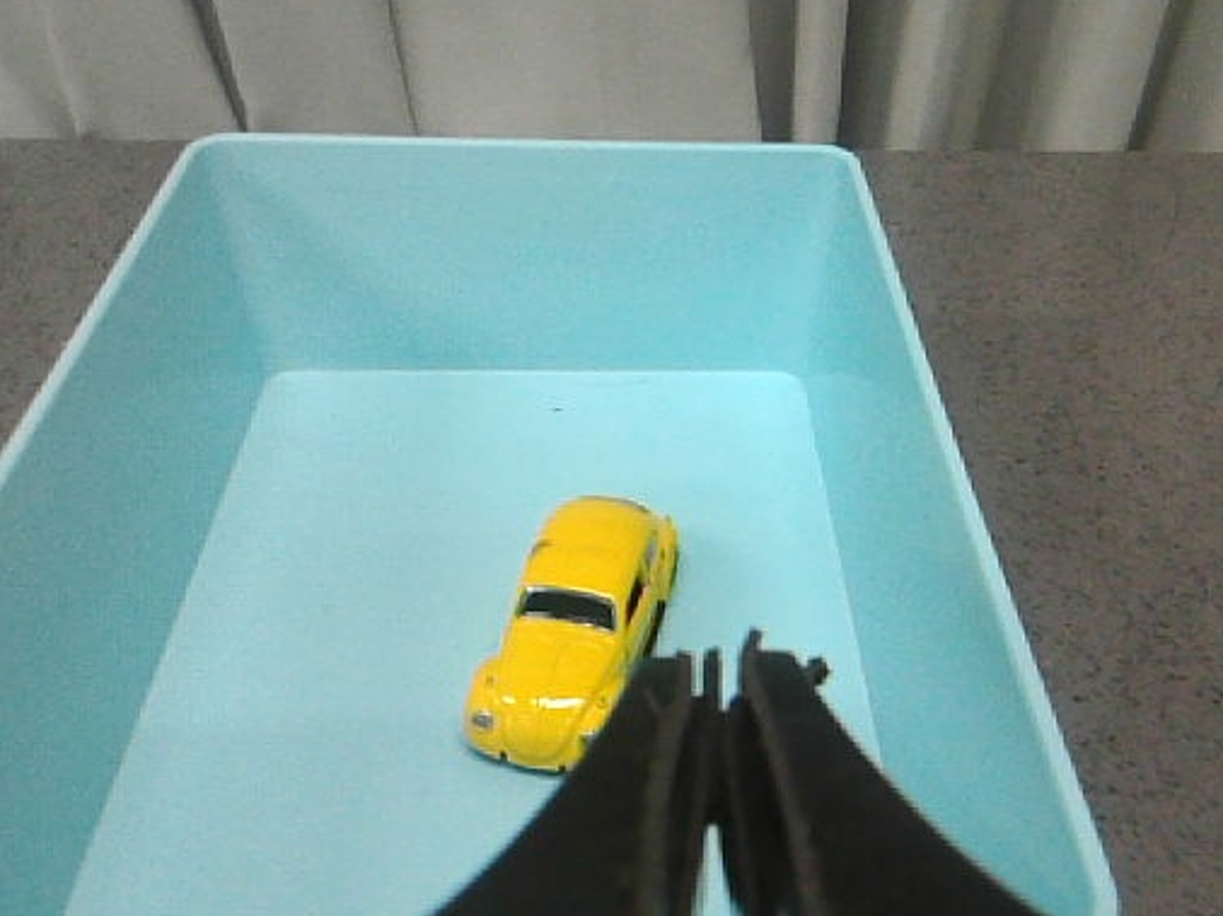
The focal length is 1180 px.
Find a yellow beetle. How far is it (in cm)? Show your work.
Location: (600, 569)
Edge pixels: (517, 762), (633, 504)
Apparent span = √((633 − 517)² + (762 − 504)²) = 283 px
Real span ≈ 8.7 cm
Depth = focal length × real span / apparent span = 1180 × 8.7 / 283 = 36.3 cm
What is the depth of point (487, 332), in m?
0.48
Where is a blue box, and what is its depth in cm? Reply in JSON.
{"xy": [230, 564], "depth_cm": 40.0}
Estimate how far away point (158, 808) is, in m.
0.33
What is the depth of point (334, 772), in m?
0.34
